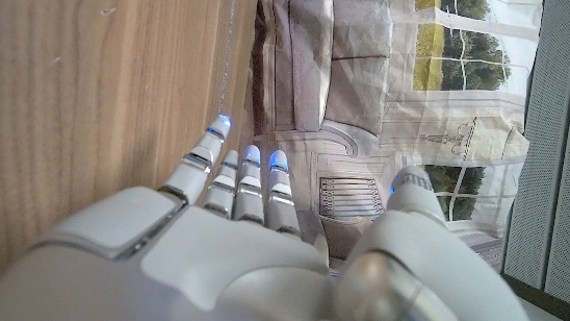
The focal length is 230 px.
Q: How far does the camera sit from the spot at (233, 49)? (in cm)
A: 44.0cm
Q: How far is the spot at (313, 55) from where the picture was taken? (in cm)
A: 66.6cm
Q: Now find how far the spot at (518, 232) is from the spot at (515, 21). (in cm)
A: 111.7cm
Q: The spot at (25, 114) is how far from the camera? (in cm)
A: 9.1cm
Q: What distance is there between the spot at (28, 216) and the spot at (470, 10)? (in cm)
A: 92.2cm
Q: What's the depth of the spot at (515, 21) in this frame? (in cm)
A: 70.4cm
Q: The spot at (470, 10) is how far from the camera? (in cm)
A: 66.5cm
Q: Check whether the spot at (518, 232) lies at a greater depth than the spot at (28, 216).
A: yes
